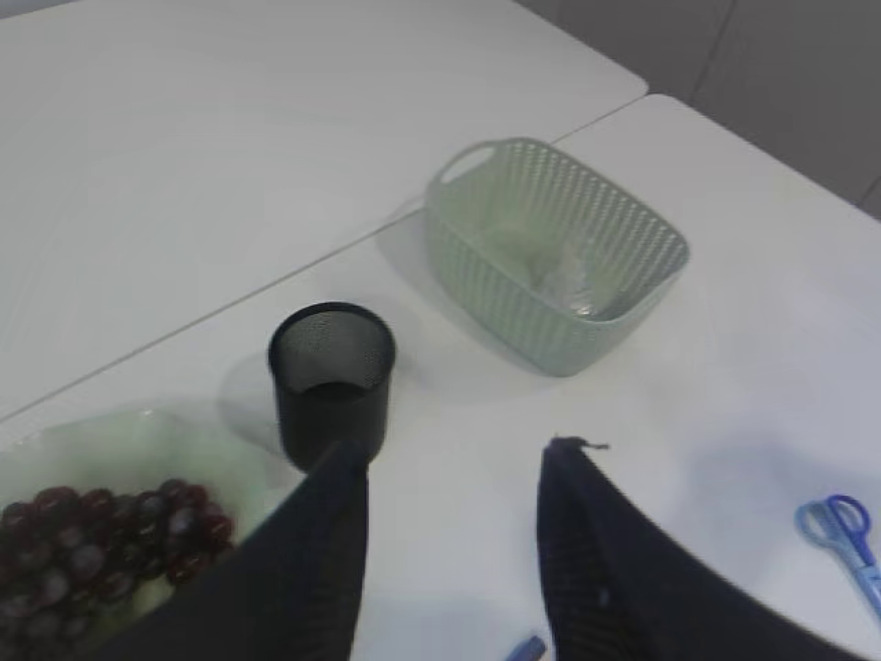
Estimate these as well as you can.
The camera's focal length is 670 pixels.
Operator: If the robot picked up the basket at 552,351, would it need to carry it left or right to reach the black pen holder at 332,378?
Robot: left
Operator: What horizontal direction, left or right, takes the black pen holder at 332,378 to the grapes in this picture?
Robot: left
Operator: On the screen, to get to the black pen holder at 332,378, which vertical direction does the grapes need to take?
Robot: up
